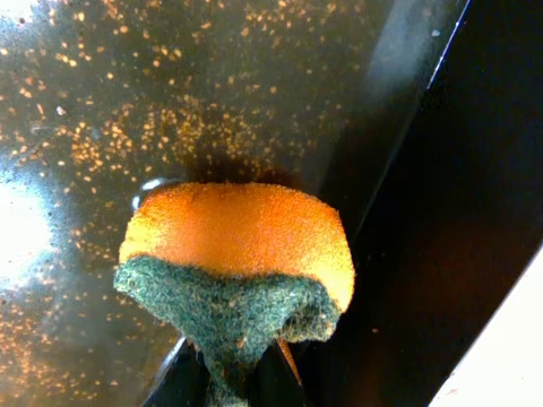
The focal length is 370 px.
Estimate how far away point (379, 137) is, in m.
0.096
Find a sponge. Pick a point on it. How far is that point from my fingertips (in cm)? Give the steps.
Where the fingertips would meet: pixel (228, 334), depth ~ 9.5 cm
Sponge: pixel (235, 269), depth ~ 7.3 cm
Forward = object depth - fingertip depth = 7.3 - 9.5 = -2.2 cm
Right of the fingertips ~ 0.2 cm
Down from the fingertips ~ -2.1 cm
Straight-line distance = sqrt(forward**2 + right**2 + down**2) = sqrt((-2.2)**2 + 0.2**2 + (-2.1)**2) = 3.0 cm
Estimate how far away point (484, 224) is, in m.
0.076
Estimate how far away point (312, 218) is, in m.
0.082
